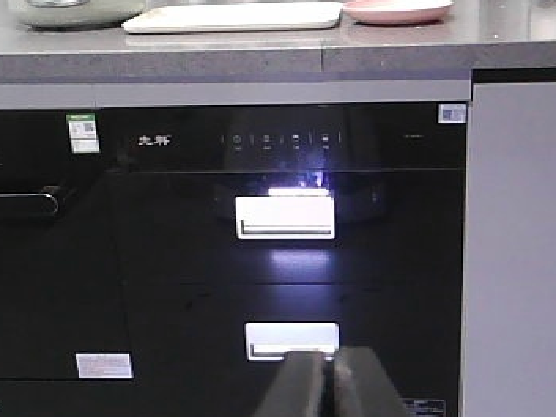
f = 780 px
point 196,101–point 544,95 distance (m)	0.5
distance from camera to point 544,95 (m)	1.1
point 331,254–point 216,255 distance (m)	0.2
